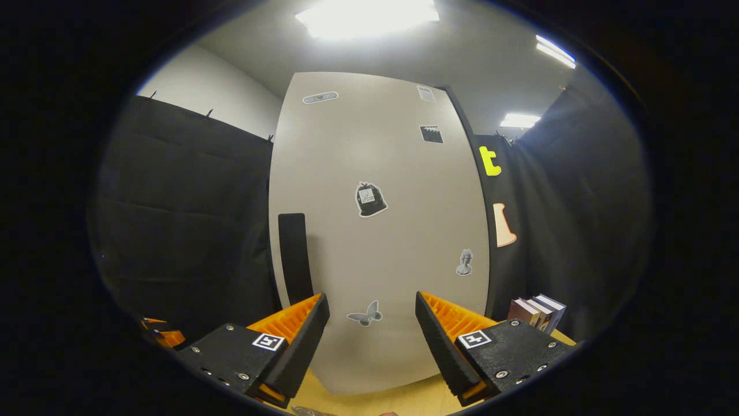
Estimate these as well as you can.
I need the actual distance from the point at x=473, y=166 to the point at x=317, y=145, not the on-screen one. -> 10.8 inches
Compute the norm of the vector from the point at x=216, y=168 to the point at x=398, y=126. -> Around 34.9 inches, point to point.
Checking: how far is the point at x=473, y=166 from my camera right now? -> Approximately 11.6 inches.
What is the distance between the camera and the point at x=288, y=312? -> Looks like 4.0 inches.
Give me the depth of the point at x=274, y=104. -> Its depth is about 75.9 inches.
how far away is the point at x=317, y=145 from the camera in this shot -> Roughly 9.5 inches from the viewpoint.
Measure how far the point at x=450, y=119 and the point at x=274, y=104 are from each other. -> Roughly 106.3 inches in a straight line.
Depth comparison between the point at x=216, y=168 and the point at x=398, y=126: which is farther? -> The point at x=216, y=168 sits farther back.
